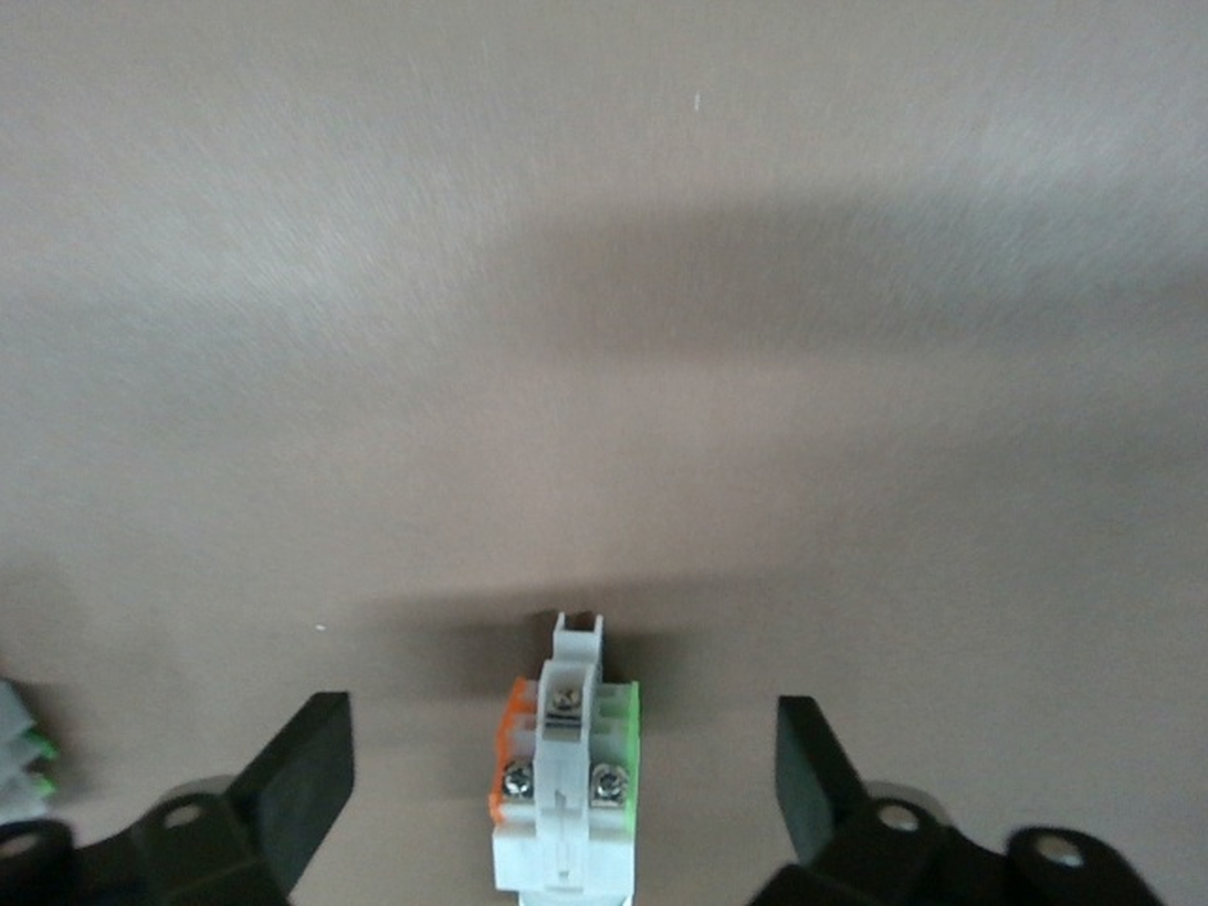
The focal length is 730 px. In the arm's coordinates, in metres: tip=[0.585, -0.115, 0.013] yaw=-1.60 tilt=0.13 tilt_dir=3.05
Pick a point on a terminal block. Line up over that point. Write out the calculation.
Terminal block: pixel (563, 774)
Spot straight below the gripper: (564, 737)
Gap right in the picture ~ 0.001 m
Gap up in the picture ~ 0.003 m
Picture right, in the arm's axes = (cos(yaw), sin(yaw)) = (cos(-1.60), sin(-1.60)) = (-0.029, -1.000)
Picture up, in the arm's axes = (-sin(yaw), cos(yaw)) = (1.000, -0.029)
Move = gap right * picture right + gap up * picture up = 0.001 * (-0.029, -1.000) + 0.003 * (1.000, -0.029) = (0.003, -0.001) m
Goal = tip + move = (0.585, -0.115) + (0.003, -0.001) = (0.588, -0.116) m
Distance to move = sqrt(0.003**2 + (-0.001)**2) = 0.003 m
Lined up before moving (within 0.02 m)? 0.003 < 0.02, so yes
